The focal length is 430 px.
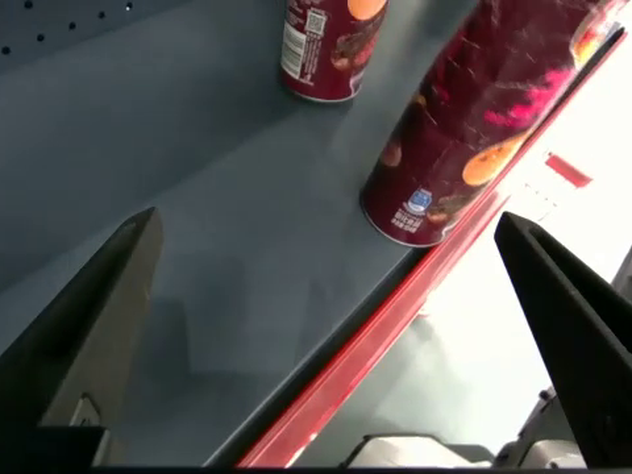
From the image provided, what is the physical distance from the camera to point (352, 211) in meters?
0.28

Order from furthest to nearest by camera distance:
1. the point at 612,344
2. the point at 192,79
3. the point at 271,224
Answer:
the point at 192,79, the point at 271,224, the point at 612,344

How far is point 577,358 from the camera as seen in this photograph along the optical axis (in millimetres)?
93

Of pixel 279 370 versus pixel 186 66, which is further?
pixel 186 66

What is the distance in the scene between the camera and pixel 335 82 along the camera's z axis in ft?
1.03

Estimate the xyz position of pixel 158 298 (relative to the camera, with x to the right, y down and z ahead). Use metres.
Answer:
(-0.083, 0.032, 0.224)

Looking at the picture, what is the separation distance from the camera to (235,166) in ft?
0.92

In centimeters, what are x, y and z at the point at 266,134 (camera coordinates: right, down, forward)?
(-3.5, -7.1, 30.3)

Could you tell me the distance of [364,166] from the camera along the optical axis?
11.95 inches

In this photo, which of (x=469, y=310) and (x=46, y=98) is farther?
(x=469, y=310)

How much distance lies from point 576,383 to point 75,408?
9.9 centimetres

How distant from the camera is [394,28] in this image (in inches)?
15.88

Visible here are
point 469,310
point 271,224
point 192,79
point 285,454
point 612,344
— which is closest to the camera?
point 612,344

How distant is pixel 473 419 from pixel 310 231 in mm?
1122

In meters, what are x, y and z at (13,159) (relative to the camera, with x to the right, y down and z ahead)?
(-0.180, -0.046, 0.250)

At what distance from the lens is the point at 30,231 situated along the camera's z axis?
0.23 metres

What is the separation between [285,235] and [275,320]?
5.5 cm

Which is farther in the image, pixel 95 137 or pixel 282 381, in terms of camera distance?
pixel 95 137

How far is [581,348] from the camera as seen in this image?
9.2cm

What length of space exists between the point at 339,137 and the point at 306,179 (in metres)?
0.05

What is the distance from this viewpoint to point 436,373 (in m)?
1.22

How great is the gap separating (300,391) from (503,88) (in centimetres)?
17.1

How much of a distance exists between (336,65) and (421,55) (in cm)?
12.4
